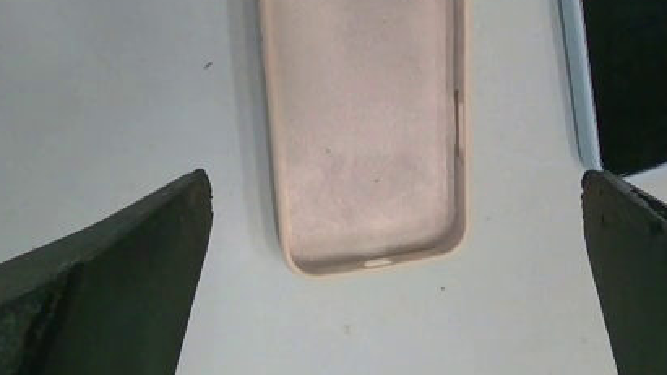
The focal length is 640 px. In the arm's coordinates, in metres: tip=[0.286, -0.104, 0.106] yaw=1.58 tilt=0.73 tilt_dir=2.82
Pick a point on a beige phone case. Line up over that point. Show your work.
Beige phone case: at (365, 44)
Where the gripper would land: (324, 107)
Offset right in the image ≈ 0.016 m
Offset up in the image ≈ 0.024 m
Image right, in the arm's axes = (cos(yaw), sin(yaw)) = (cos(1.58), sin(1.58)) = (-0.009, 1.000)
Image up, in the arm's axes = (-sin(yaw), cos(yaw)) = (-1.000, -0.009)
Move = offset right × image right + offset up × image up = 0.016 × (-0.009, 1.000) + 0.024 × (-1.000, -0.009) = (-0.024, 0.016) m
New position = tip + move = (0.286, -0.104) + (-0.024, 0.016) = (0.262, -0.088) m
Length of the move = √((-0.024)² + 0.016²) = 0.029 m
Lined up to begin with (within 0.02 m)? 0.029 ≥ 0.02, so no
